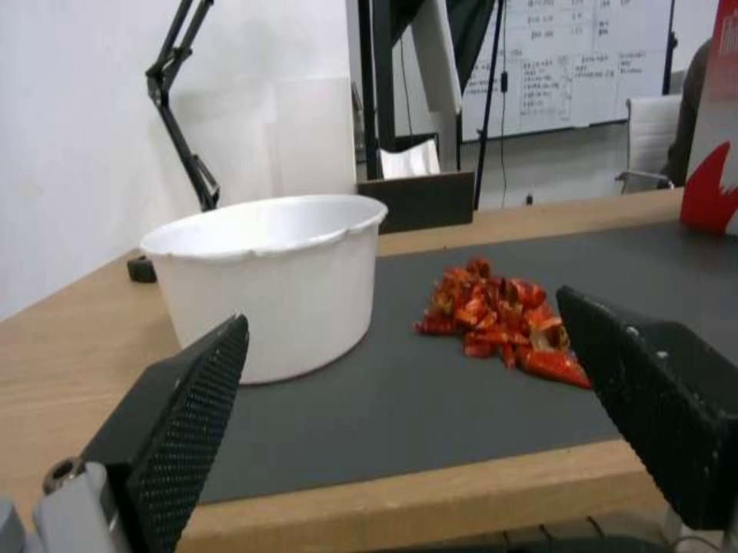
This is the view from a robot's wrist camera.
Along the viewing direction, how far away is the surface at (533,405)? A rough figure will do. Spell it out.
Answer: ten inches
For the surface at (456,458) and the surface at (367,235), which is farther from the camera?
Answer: the surface at (367,235)
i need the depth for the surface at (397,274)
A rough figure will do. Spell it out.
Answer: twenty inches
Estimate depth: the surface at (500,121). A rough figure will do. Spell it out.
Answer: one hundred inches
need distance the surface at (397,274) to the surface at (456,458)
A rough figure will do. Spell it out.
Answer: twelve inches
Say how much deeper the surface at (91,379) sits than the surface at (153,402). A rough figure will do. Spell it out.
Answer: eleven inches
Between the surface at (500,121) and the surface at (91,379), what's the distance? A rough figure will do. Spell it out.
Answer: one hundred four inches
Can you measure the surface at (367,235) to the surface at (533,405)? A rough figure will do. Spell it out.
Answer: six inches
